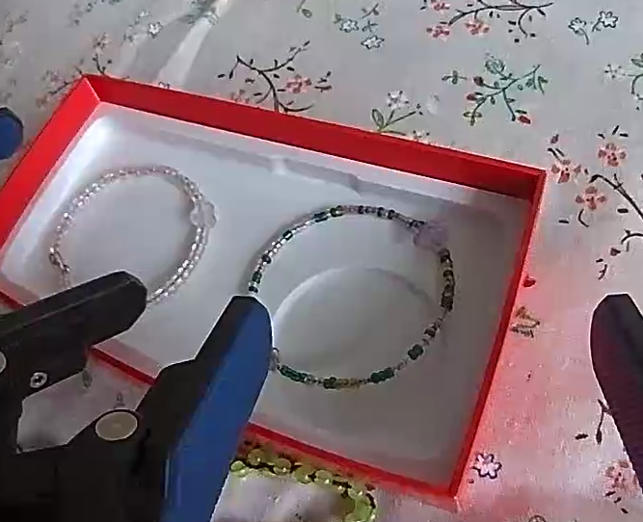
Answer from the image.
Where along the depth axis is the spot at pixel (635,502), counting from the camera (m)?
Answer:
~0.153 m
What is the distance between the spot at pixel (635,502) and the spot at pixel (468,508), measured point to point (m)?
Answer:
~0.051 m
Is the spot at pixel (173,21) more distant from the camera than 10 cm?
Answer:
Yes
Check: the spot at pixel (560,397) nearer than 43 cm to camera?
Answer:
Yes
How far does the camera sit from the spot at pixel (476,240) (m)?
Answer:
~0.168 m
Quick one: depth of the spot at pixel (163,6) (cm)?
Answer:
~30.9 cm
